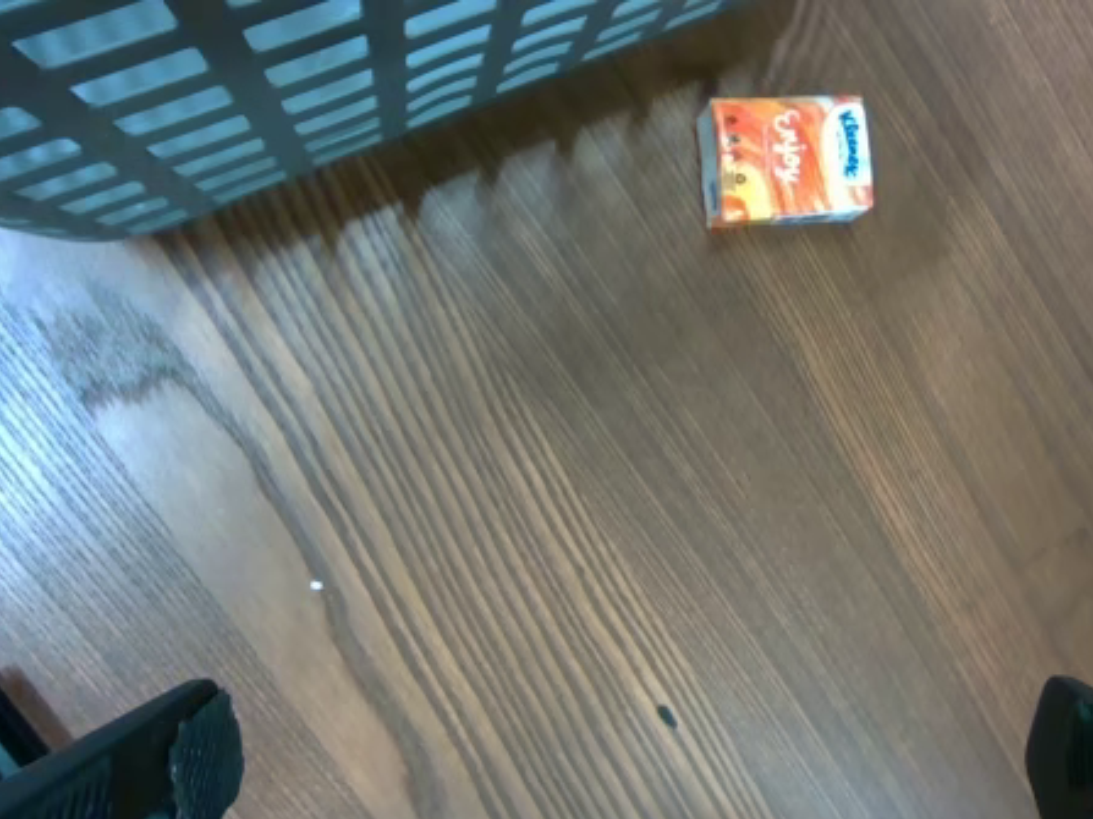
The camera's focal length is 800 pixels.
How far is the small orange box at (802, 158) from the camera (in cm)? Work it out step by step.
True size ≈ 7.5 cm
Opposite edges: (702, 164), (868, 155)
Size in the image = sqrt((868 - 702)^2 + (164 - 155)^2) = 166 px
Distance = focal length * true size / size in the image = 800 * 7.5 / 166 = 36.1 cm
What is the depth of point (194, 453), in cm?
32.1
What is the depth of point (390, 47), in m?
0.207
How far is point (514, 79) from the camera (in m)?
0.292
